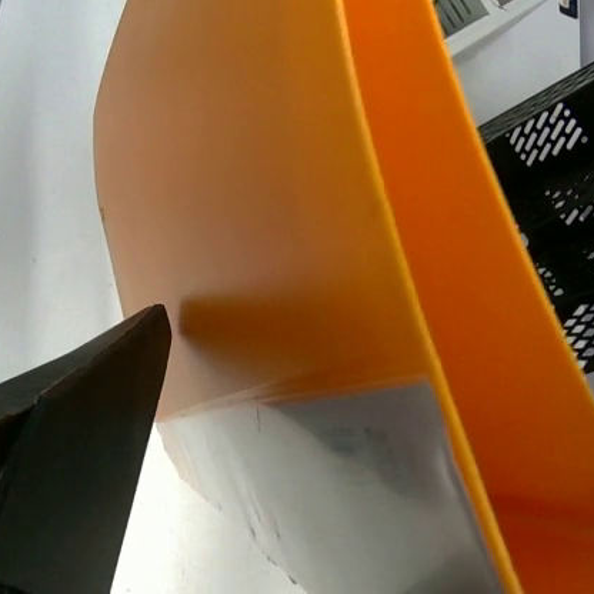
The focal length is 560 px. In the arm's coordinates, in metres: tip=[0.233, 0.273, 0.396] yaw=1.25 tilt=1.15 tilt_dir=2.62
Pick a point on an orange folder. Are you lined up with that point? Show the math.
Orange folder: at (277, 194)
Going straight down, the gripper lands at: (118, 362)
Offset right in the picture ≈ -0.022 m (measured parallel to the ground, though from here the point appears right of the landing spot)
Offset up in the picture ≈ 0.016 m
Picture right, in the arm's axes = (cos(yaw), sin(yaw)) = (cos(1.25), sin(1.25)) = (0.315, 0.949)
Picture up, in the arm's axes = (-sin(yaw), cos(yaw)) = (-0.949, 0.315)
Move = offset right * picture right + offset up * picture up = -0.022 * (0.315, 0.949) + 0.016 * (-0.949, 0.315) = (-0.022, -0.016) m
New position = tip + move = (0.233, 0.273) + (-0.022, -0.016) = (0.211, 0.257) m
Length of the move = sqrt((-0.022)^2 + (-0.016)^2) = 0.027 m
Lined up (within 0.02 m)? 0.027 >= 0.02, so no
